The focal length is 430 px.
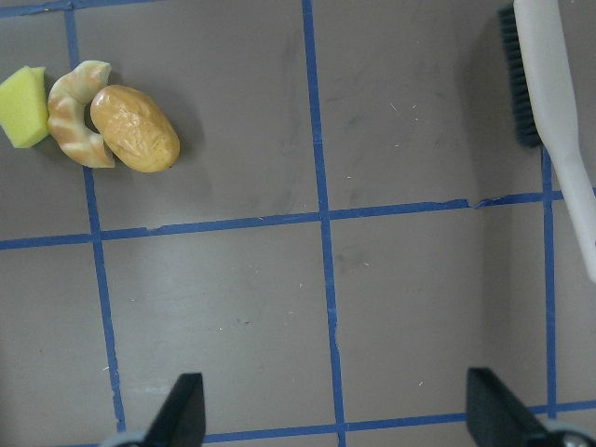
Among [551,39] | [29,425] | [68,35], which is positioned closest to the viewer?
[551,39]

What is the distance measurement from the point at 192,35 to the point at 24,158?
220 millimetres

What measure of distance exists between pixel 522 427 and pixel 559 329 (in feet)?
1.427

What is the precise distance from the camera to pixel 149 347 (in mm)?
475

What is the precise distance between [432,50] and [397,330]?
0.297 metres

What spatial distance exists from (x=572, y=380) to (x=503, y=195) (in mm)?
225

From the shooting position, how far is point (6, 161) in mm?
457

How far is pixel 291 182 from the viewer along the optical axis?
17.96 inches

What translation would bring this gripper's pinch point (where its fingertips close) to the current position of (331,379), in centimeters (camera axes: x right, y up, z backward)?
(2.3, -11.3, -31.9)

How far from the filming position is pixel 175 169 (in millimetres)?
456

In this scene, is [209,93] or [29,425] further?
[29,425]

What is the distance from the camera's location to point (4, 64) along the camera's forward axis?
0.448 meters

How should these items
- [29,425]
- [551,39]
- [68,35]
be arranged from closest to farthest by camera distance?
[551,39] < [68,35] < [29,425]

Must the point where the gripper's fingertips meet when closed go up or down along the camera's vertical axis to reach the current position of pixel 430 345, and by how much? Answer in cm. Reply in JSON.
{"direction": "down", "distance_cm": 7.5}

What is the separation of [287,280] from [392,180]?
6.11 inches

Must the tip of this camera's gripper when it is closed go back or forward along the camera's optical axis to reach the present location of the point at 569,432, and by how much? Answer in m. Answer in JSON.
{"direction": "back", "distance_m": 0.057}

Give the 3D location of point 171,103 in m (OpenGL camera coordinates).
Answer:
(-0.132, 0.126, -0.449)

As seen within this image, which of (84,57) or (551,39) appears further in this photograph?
(84,57)

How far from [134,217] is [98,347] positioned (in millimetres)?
151

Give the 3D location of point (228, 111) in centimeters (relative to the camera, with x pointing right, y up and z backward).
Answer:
(-7.3, 11.8, -44.9)

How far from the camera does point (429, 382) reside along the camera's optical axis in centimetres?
48.0

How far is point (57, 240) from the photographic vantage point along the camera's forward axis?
1.518ft

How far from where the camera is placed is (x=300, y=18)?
438 mm

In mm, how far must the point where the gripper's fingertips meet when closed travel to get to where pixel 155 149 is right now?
311

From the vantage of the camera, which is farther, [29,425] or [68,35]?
[29,425]

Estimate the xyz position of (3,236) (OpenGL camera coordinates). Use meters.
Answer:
(-0.318, -0.012, -0.462)

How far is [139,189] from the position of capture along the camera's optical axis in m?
0.458
